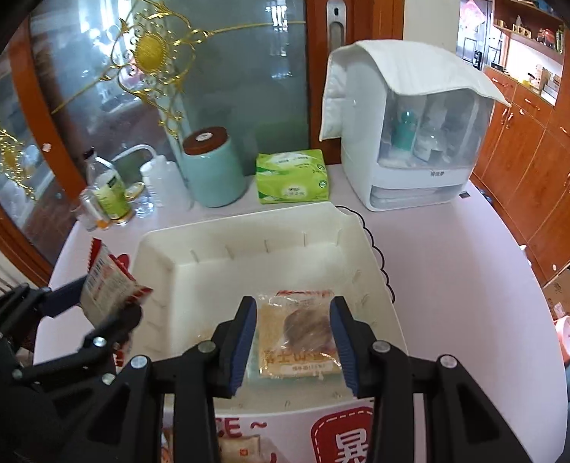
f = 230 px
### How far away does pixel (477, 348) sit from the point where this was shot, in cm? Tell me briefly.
Along the camera's viewing axis, pixel (477, 348) is 22 cm out.

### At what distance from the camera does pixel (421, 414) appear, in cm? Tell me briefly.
The camera sees pixel (421, 414) at a depth of 18 cm.

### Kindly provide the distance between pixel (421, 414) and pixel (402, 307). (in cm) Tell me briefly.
A string stretched from pixel (421, 414) to pixel (402, 307) would measure 16 cm.

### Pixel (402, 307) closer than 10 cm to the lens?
No.

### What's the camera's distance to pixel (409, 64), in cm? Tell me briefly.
Pixel (409, 64) appears at a camera distance of 20 cm.

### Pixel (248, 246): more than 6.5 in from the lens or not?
Yes.

